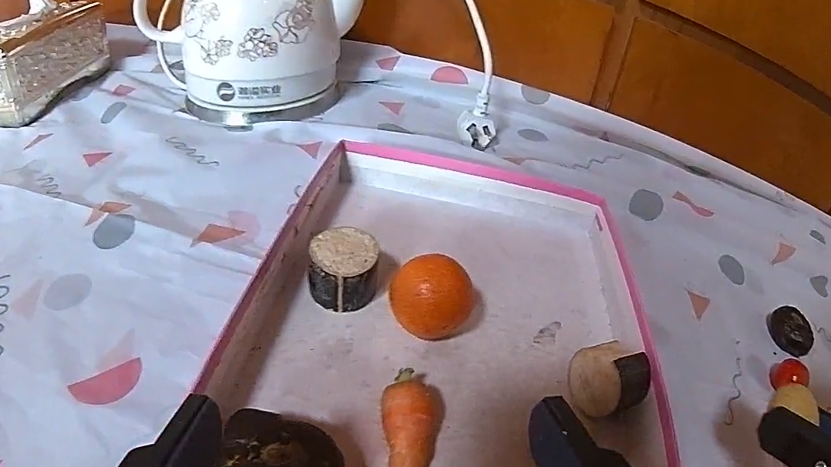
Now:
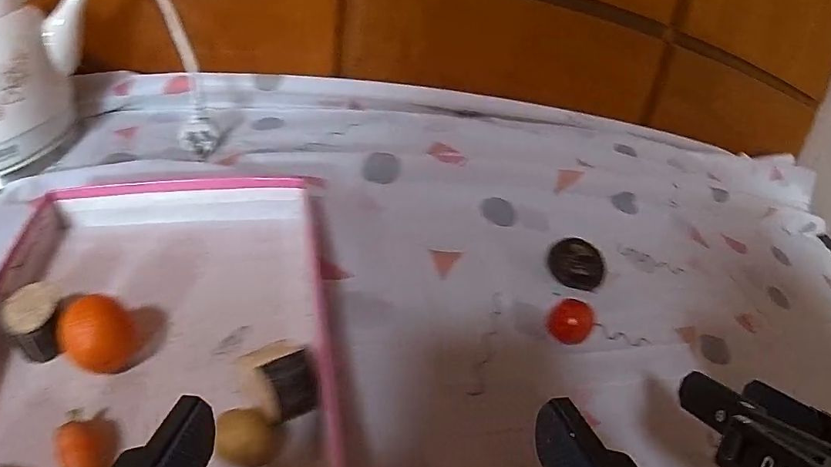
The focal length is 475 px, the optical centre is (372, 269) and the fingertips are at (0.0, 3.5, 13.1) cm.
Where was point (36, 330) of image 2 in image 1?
[353, 277]
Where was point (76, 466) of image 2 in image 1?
[411, 430]
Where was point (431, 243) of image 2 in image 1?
[688, 284]
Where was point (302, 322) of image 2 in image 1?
[606, 330]
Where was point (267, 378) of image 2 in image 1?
[616, 373]
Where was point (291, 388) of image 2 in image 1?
[634, 385]
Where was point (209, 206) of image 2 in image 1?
[501, 199]
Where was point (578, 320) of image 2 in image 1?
[798, 380]
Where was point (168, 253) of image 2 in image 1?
[465, 234]
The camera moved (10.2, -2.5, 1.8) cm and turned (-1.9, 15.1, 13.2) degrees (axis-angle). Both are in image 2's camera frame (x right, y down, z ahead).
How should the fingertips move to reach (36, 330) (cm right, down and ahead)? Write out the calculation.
Same point in image 1: (353, 277)
Lens distortion: too large to triangulate
Estimated depth ~ 18.9 cm
Right of the camera ~ -16.6 cm
Down from the camera ~ 3.0 cm
Offset = (right, down, depth) - fingertips = (-16.6, 3.0, 18.9) - (0.0, 3.5, 13.1) = (-16.6, -0.5, 5.8) cm
Is that point where the fingertips would close? no
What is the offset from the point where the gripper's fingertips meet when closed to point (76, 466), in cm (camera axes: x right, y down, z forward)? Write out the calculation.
Same point in image 1: (411, 430)
Lens distortion: too large to triangulate
Estimated depth ~ 15.2 cm
Right of the camera ~ -12.0 cm
Down from the camera ~ 8.0 cm
Offset = (right, down, depth) - fingertips = (-12.0, 8.0, 15.2) - (0.0, 3.5, 13.1) = (-12.0, 4.5, 2.1) cm
Is that point where the fingertips would close? no
